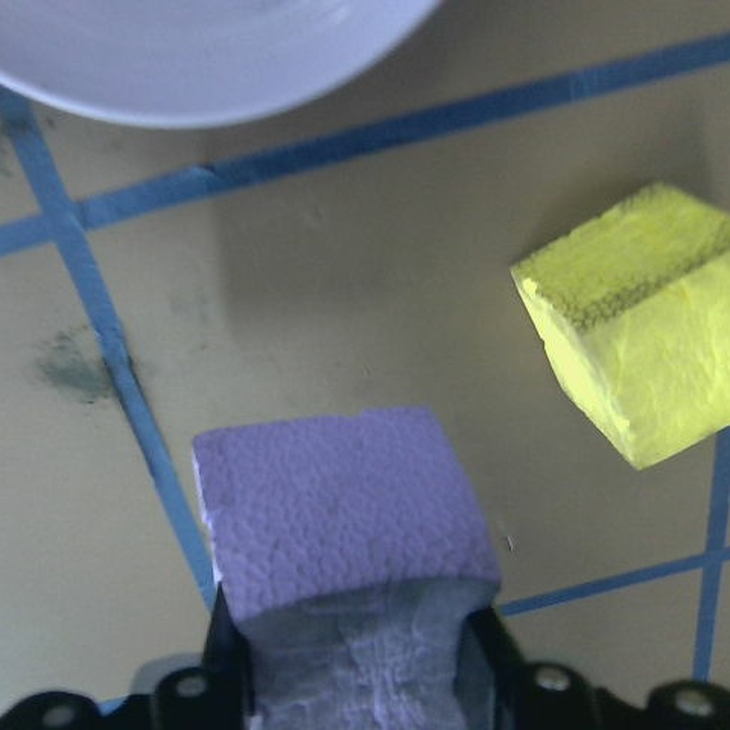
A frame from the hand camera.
The vertical direction in the picture that takes the yellow block at pixel (651, 303) to the purple block at pixel (324, 505) is down.
If the robot picked up the purple block at pixel (324, 505), it would carry it to the yellow block at pixel (651, 303) by moving it to the right in the frame.
